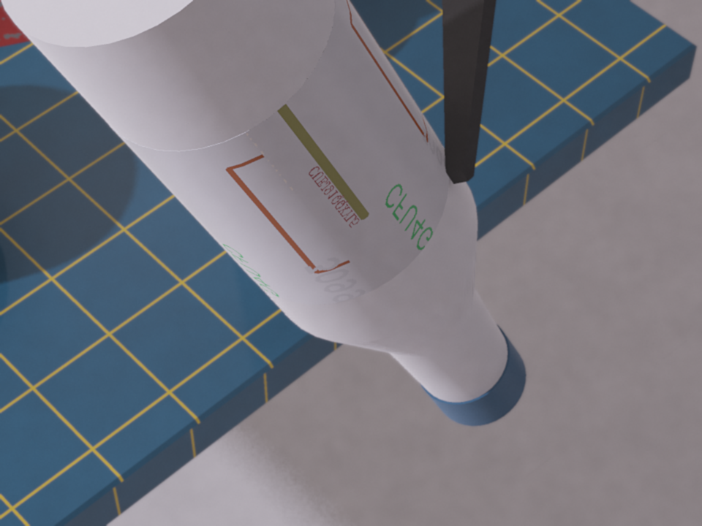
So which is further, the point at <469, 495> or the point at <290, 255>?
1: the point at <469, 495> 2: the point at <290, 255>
1: the point at <469, 495>

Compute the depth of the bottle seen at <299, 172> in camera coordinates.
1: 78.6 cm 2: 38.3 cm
2: 38.3 cm

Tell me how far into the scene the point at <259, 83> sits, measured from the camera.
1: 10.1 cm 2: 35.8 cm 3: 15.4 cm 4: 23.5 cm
2: 35.8 cm

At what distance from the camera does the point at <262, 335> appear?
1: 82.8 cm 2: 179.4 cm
1: 82.8 cm

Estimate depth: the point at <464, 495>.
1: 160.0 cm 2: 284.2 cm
1: 160.0 cm

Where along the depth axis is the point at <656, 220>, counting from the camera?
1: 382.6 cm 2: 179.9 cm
2: 179.9 cm

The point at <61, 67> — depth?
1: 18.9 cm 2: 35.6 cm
2: 35.6 cm

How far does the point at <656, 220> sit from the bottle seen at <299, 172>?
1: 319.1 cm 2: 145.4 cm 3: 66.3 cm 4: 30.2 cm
2: 145.4 cm

